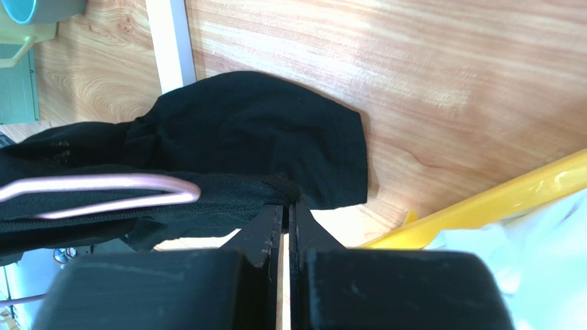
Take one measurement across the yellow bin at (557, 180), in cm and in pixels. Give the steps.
Actual size ≈ 1.4 cm
Edge pixels: (473, 196), (484, 225)
Apparent size = √((484 − 473)² + (225 − 196)²) = 31 px
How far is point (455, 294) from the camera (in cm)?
3.1
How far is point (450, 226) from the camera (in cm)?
14.7
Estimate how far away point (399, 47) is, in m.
0.196
